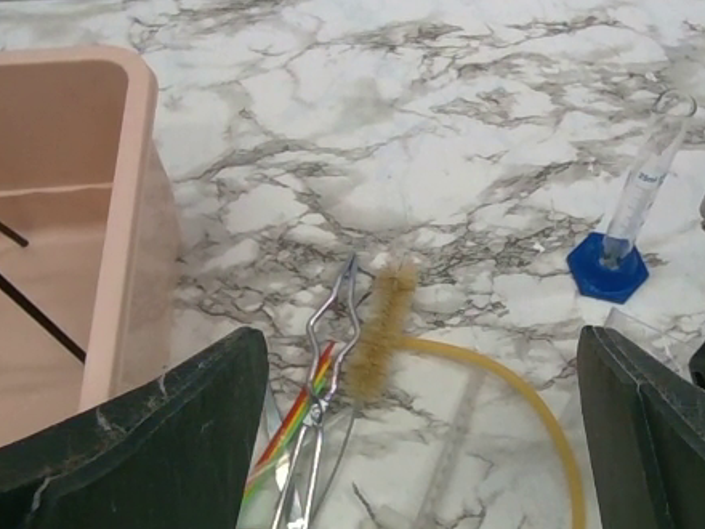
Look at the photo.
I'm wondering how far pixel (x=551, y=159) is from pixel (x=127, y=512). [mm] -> around 483 mm
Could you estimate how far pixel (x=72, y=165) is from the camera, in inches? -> around 18.5 in
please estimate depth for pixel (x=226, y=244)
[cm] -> around 50.8 cm
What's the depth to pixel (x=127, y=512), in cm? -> around 8.8 cm
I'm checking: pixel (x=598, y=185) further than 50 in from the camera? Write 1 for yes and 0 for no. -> 0
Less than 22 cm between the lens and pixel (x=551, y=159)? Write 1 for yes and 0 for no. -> 0
